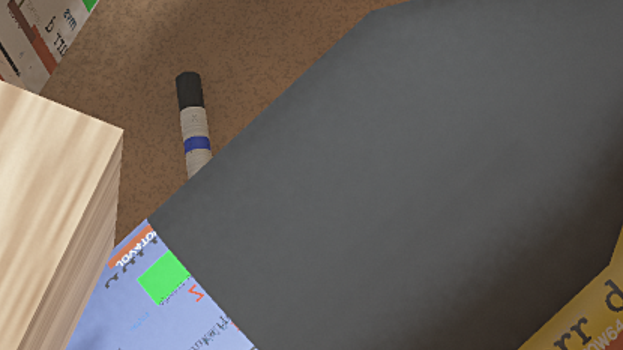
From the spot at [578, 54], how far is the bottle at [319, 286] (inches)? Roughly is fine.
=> 3 in.
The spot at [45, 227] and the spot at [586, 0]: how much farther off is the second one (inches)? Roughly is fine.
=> 3 in.
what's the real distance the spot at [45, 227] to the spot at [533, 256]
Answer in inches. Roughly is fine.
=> 5 in.
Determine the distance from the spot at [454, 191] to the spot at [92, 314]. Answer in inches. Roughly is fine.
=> 4 in.
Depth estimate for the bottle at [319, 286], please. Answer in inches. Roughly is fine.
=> 16 in.
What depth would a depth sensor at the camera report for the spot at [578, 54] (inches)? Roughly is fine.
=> 17 in.
